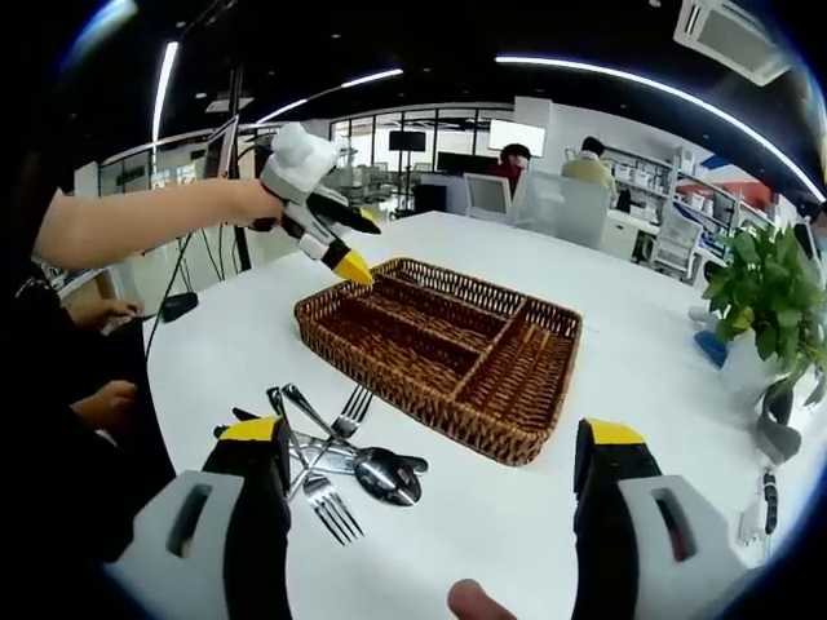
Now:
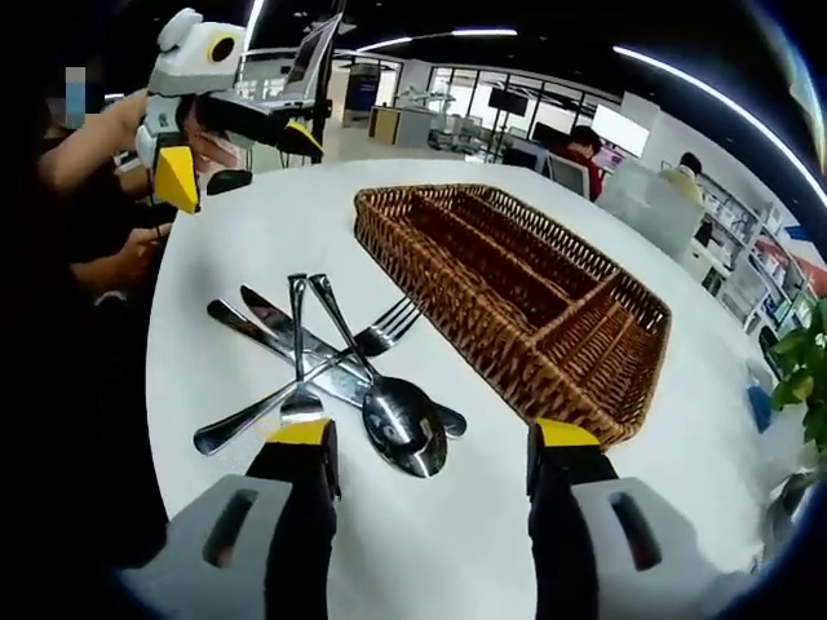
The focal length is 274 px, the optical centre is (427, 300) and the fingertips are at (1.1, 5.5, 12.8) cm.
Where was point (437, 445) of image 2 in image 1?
[413, 483]
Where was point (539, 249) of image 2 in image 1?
[452, 307]
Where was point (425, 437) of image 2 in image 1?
[404, 481]
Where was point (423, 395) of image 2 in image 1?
[391, 453]
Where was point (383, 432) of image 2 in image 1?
[375, 486]
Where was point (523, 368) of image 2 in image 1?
[452, 415]
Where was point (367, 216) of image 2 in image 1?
[309, 328]
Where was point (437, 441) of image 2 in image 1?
[413, 481]
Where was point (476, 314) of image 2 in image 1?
[408, 387]
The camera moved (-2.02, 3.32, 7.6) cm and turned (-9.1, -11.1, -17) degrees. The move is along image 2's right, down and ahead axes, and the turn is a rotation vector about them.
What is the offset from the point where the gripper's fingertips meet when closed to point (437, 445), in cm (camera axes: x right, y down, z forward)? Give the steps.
In image 1: (413, 483)
Lens distortion: too large to triangulate
Estimated depth ≈ 14.5 cm
Right of the camera ≈ 0.5 cm
Down from the camera ≈ 8.6 cm
Offset = (right, down, depth) − fingertips = (0.5, 8.6, 14.5) − (1.1, 5.5, 12.8) = (-0.6, 3.1, 1.7) cm
Would the fingertips close on that exact spot? no
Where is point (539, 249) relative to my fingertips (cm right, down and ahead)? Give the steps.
In image 1: (452, 307)
Lens distortion: too large to triangulate
Estimated depth ≈ 31.1 cm
Right of the camera ≈ 13.6 cm
Down from the camera ≈ -6.1 cm
Offset = (right, down, depth) − fingertips = (13.6, -6.1, 31.1) − (1.1, 5.5, 12.8) = (12.5, -11.6, 18.3) cm
Would the fingertips close on that exact spot? no
